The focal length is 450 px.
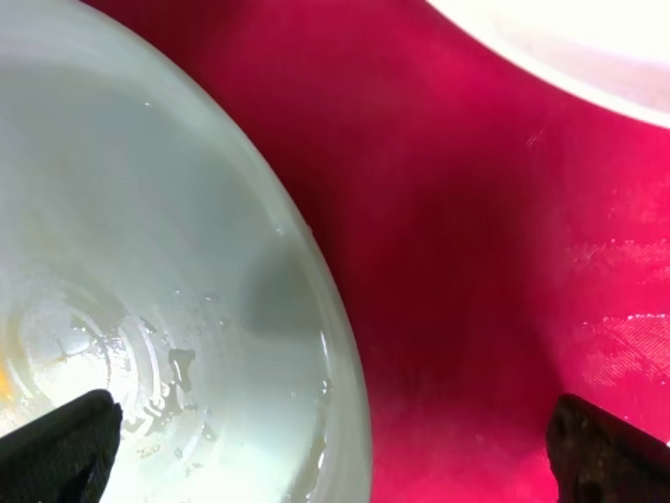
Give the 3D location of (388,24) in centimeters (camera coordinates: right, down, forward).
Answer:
(1.0, -4.4, 8.8)

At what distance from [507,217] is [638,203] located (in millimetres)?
23

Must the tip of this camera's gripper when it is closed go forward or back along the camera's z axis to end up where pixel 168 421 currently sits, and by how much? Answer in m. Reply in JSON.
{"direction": "forward", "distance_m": 0.030}

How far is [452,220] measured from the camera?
3.69 inches

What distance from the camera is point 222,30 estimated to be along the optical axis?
0.320 feet

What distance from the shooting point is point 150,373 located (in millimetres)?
123

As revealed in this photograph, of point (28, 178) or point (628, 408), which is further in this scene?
point (28, 178)

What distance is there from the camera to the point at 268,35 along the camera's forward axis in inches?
3.74

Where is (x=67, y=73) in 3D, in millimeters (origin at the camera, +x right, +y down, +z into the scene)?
(-63, -42, 105)

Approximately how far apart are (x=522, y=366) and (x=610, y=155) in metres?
0.046

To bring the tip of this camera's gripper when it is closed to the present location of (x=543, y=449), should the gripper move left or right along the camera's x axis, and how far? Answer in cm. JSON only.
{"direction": "right", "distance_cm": 4.7}

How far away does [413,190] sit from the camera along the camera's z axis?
9.4 centimetres

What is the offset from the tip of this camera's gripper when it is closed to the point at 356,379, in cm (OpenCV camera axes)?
(0.6, -0.4, 1.3)

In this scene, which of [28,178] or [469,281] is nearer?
[469,281]

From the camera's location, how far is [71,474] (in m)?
0.080

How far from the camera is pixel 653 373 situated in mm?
89

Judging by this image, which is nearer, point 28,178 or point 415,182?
point 415,182

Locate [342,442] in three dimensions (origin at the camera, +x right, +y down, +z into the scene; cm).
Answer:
(0.2, 4.7, 11.1)

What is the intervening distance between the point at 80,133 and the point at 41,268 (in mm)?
41

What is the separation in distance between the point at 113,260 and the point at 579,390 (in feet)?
0.372

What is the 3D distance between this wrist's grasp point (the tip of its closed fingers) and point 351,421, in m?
0.017

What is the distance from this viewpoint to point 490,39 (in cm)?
6.3

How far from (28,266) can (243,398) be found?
0.233 ft

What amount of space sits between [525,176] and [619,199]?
0.017 meters

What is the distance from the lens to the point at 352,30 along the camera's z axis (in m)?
0.090
